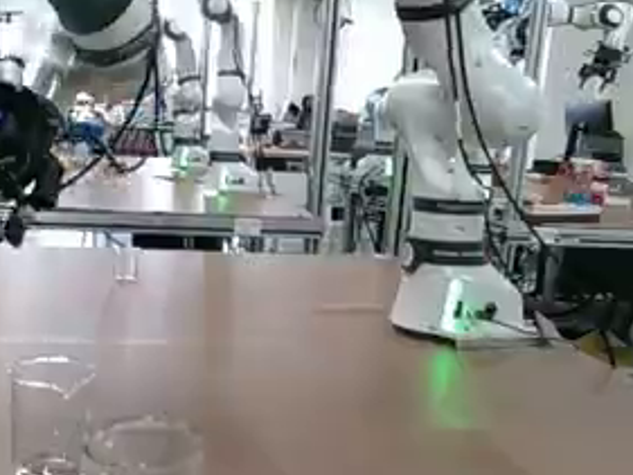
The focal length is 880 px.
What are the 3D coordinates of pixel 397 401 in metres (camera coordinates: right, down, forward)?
(0.092, 0.192, 1.025)

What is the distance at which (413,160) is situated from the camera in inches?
53.18

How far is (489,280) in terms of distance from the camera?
4.464ft

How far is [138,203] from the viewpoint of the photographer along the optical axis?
275.2cm

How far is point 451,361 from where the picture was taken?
1.211m

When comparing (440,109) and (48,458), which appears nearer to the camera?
(48,458)

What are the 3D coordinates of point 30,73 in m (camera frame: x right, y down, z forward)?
(-0.284, -0.163, 0.855)

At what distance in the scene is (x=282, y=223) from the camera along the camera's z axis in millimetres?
2673

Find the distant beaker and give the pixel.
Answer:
(48, 424)

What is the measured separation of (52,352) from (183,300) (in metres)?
0.377

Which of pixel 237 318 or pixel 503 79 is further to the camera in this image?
pixel 237 318

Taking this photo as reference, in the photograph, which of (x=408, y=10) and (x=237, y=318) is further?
(x=237, y=318)

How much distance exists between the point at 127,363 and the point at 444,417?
39.4 cm

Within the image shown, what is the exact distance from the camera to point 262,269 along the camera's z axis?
178.4cm

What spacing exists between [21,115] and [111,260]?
906mm

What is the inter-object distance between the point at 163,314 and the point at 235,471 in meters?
0.597

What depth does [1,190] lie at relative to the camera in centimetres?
88.9

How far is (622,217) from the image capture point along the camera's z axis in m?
3.196
